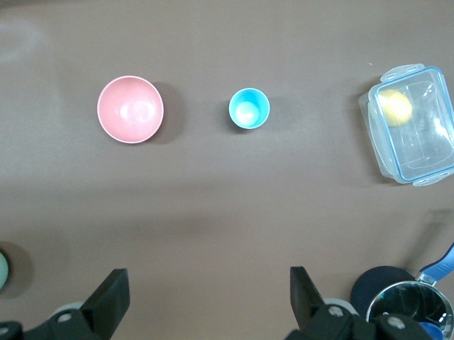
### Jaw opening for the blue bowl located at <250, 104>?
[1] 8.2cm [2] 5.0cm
1

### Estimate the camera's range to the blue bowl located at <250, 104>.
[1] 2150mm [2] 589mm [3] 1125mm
2

